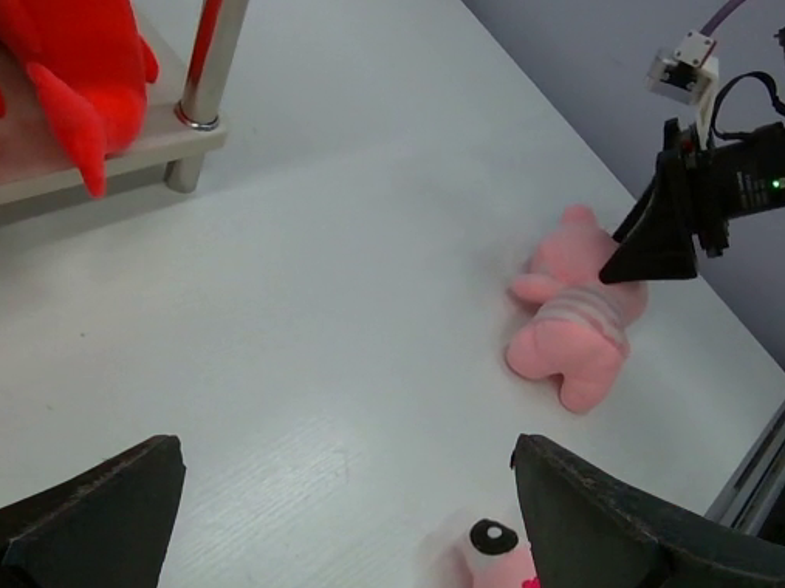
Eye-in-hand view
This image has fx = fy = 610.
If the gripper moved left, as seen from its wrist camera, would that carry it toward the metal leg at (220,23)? yes
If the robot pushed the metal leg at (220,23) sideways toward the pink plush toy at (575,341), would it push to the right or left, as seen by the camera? right
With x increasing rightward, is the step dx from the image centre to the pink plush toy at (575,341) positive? yes
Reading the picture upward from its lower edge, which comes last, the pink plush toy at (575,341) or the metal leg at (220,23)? the metal leg
